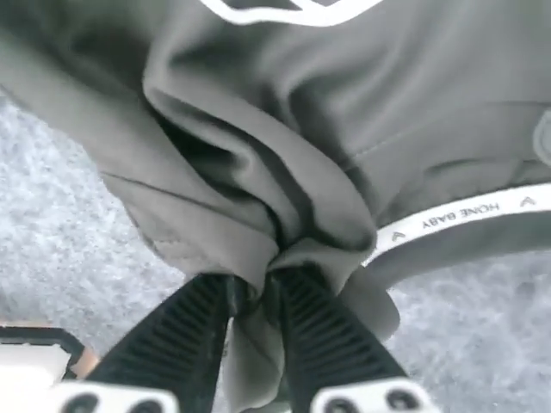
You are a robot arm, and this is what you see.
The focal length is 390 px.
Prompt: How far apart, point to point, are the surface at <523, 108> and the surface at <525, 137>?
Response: About 0.9 cm.

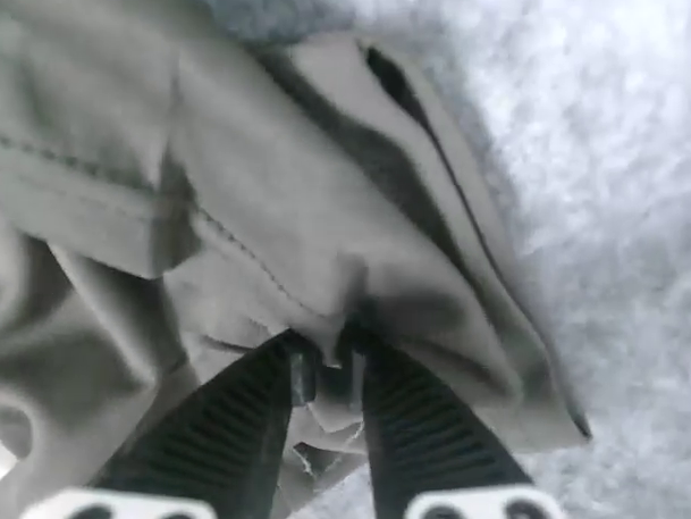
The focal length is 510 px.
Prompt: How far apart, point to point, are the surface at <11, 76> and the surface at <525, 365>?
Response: About 12.5 cm.

